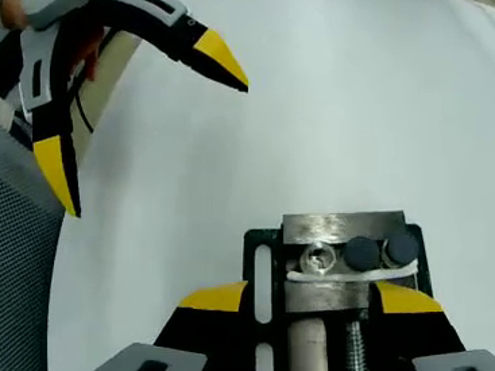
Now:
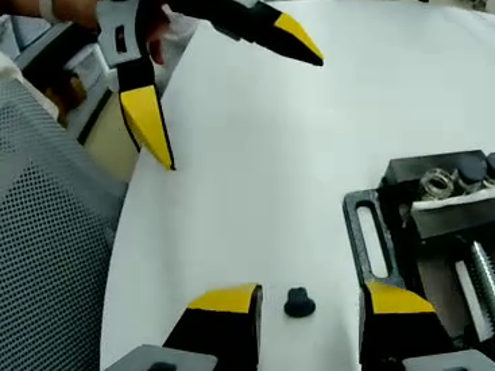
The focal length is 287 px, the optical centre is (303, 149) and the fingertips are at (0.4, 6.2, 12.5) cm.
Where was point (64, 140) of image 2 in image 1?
[15, 149]
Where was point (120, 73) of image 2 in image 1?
[34, 118]
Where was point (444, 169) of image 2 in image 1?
[339, 239]
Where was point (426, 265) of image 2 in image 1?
[296, 330]
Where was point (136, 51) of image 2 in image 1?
[48, 94]
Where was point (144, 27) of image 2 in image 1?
[70, 52]
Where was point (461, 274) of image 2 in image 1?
[331, 346]
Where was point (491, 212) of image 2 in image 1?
[373, 299]
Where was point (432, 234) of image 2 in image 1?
[297, 309]
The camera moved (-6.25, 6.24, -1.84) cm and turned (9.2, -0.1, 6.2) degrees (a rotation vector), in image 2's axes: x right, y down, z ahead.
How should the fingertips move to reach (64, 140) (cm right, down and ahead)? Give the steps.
In image 1: (15, 149)
Lens distortion: too large to triangulate
Depth by eye ~ 17.7 cm
Right of the camera ~ -20.0 cm
Down from the camera ~ -0.7 cm
From the fingertips = (right, down, depth) - fingertips = (-20.0, -0.7, 17.7) - (0.4, 6.2, 12.5) = (-20.4, -6.9, 5.2) cm
Between the fingers? no
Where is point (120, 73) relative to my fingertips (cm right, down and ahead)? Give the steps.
In image 1: (34, 118)
Lens distortion: too large to triangulate
Depth by eye ~ 13.5 cm
Right of the camera ~ -10.4 cm
Down from the camera ~ -4.3 cm
From the fingertips = (right, down, depth) - fingertips = (-10.4, -4.3, 13.5) - (0.4, 6.2, 12.5) = (-10.8, -10.5, 1.0) cm
Between the fingers? no
